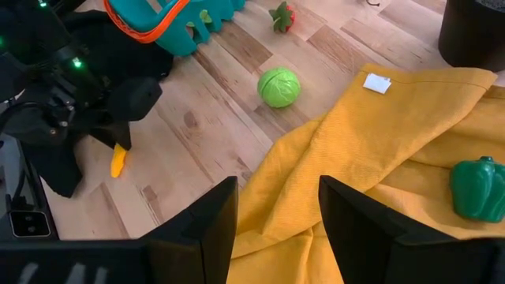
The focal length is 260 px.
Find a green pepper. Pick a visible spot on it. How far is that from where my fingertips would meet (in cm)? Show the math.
Where the fingertips would meet: pixel (282, 185), depth ≈ 10.9 cm
Green pepper: pixel (477, 176), depth ≈ 21.8 cm
Ahead = object depth - fingertip depth = 21.8 - 10.9 = 10.9 cm
Right of the fingertips ≈ 17.8 cm
Down from the fingertips ≈ 1.1 cm
Distance = √(ahead² + right² + down²) = √(10.9² + 17.8² + 1.1²) = 20.9 cm
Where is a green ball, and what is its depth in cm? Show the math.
Location: (278, 84)
Edge pixels: (264, 72), (293, 101)
Size in pixels = √((293 - 264)² + (101 - 72)²) = 41 px
Physical size ≈ 4.9 cm
Depth = focal length × physical size / size in pixels = 260 × 4.9 / 41 = 31.1 cm
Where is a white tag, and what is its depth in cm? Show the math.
Location: (377, 83)
Edge pixels: (366, 79), (388, 87)
Size in pixels = √((388 - 366)² + (87 - 79)²) = 23 px
Physical size ≈ 2.6 cm
Depth = focal length × physical size / size in pixels = 260 × 2.6 / 23 = 29.4 cm
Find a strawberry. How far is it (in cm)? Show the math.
Location: (282, 14)
Edge pixels: (273, 20), (294, 14)
Size in pixels = √((294 - 273)² + (20 - 14)²) = 22 px
Physical size ≈ 3.1 cm
Depth = focal length × physical size / size in pixels = 260 × 3.1 / 22 = 36.6 cm
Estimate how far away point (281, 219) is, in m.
0.255
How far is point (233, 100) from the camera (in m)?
0.361
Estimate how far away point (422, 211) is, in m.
0.241
